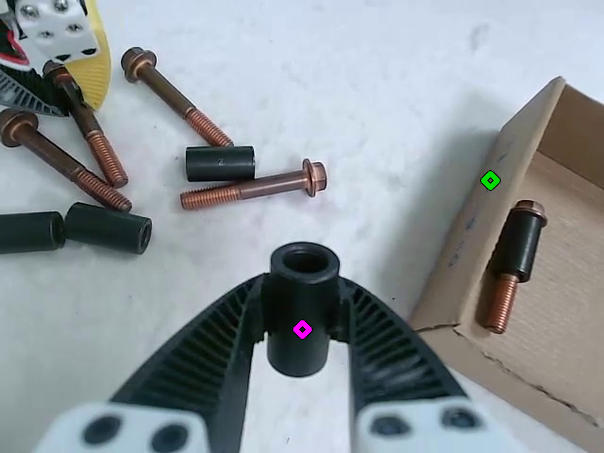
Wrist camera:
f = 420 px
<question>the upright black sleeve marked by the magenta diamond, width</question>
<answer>about 2.2 centimeters</answer>
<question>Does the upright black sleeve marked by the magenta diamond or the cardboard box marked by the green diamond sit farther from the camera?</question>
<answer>the cardboard box</answer>
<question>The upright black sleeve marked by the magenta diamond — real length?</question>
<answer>about 4.2 centimeters</answer>
